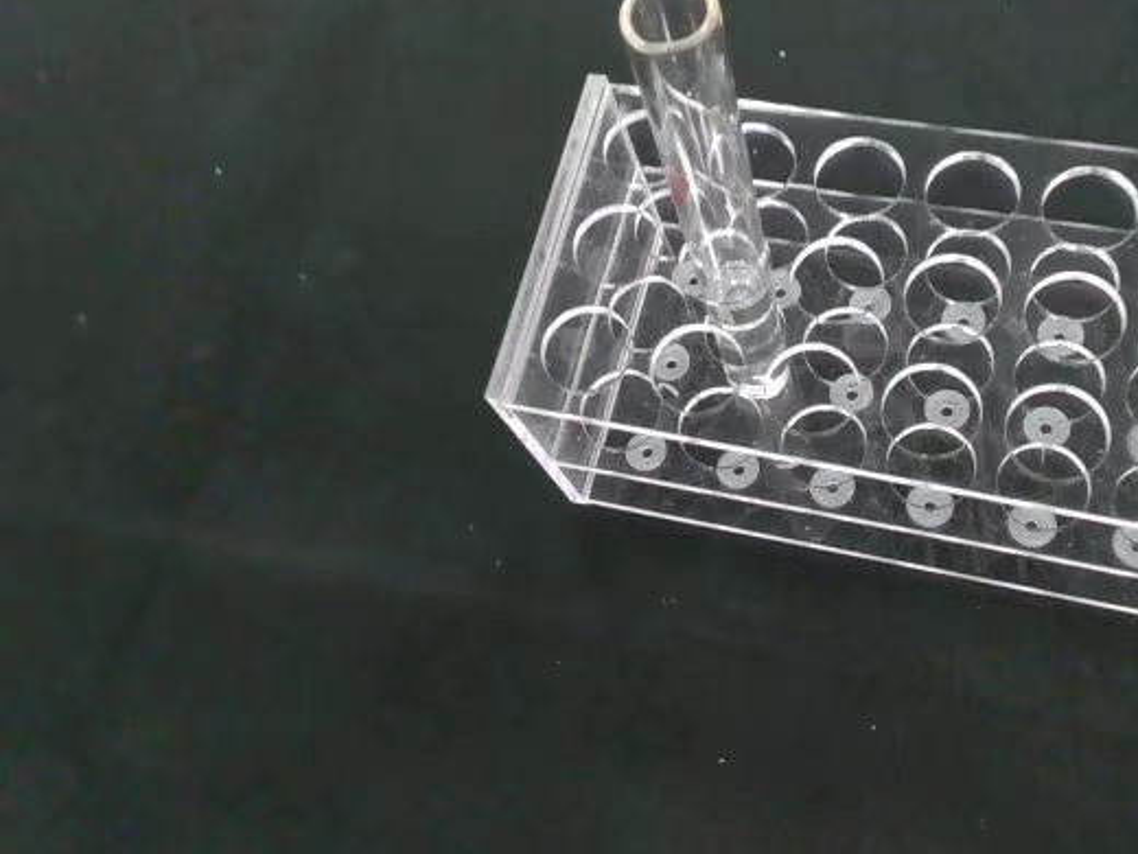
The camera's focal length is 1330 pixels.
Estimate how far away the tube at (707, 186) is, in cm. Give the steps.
Actual size ≈ 1.6 cm
Edge pixels: (671, 194), (751, 178)
Apparent size = √((751 - 671)² + (194 - 178)²) = 82 px
Distance = focal length · actual size / apparent size = 1330 · 1.6 / 82 = 26.0 cm
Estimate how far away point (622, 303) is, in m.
0.342
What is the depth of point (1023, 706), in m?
0.306
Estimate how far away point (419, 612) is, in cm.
33.4
